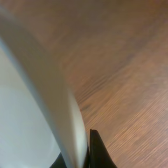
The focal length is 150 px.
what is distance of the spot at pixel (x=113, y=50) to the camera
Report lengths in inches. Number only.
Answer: 10.7
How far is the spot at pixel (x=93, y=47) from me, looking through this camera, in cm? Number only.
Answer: 28.3
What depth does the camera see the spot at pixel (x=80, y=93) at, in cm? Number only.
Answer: 28.4
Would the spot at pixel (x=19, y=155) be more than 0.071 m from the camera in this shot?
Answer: Yep
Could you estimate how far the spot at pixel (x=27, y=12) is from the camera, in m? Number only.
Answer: 0.332
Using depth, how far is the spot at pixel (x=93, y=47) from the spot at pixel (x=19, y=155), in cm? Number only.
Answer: 21.6
